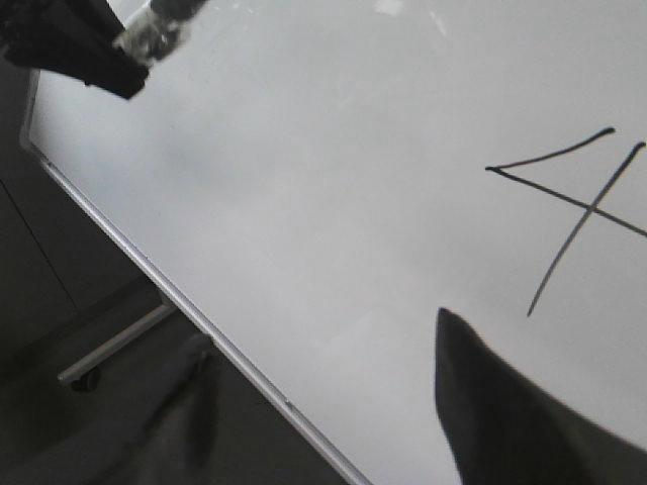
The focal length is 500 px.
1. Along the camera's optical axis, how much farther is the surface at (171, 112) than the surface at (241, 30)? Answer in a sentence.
From the viewpoint, the surface at (171, 112) is farther than the surface at (241, 30) by approximately 0.070 m.
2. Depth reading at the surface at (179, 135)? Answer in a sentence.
Measured from the camera, the surface at (179, 135) is 0.523 m away.
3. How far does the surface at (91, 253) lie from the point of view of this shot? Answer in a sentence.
The estimated depth of the surface at (91, 253) from the camera is 1.151 m.
